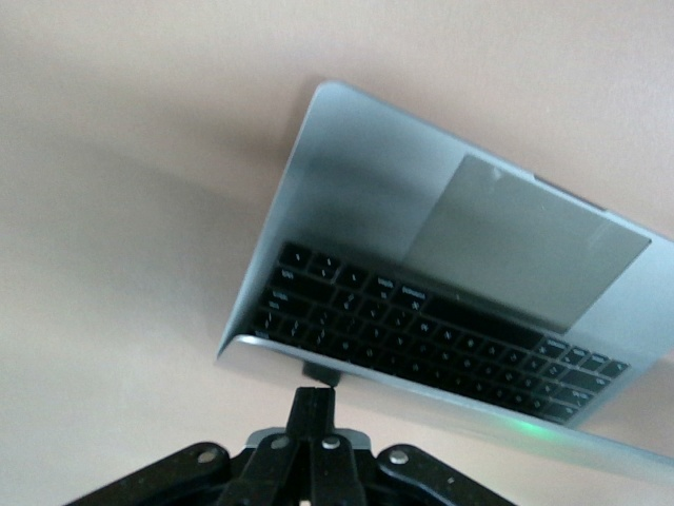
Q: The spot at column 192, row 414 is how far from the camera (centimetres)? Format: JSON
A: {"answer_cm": 33.0}
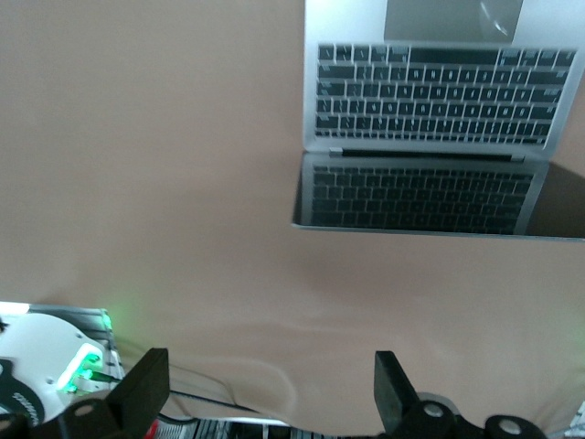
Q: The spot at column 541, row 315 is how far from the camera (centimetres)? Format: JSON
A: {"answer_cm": 52.9}
